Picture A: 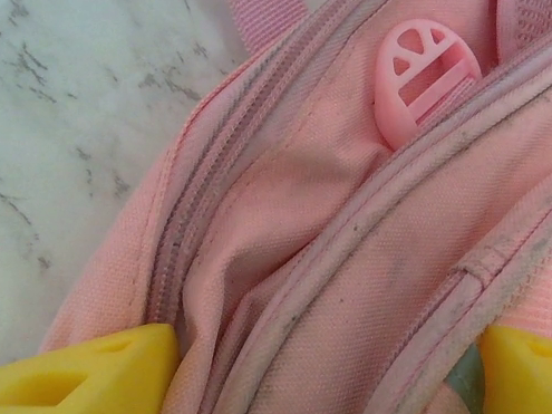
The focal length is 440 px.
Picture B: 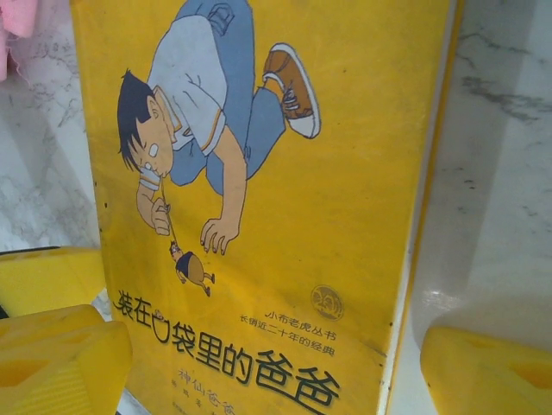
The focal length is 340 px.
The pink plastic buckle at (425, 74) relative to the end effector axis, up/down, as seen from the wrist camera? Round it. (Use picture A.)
up: 0.05 meters
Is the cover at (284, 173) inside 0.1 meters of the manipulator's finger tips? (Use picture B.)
yes
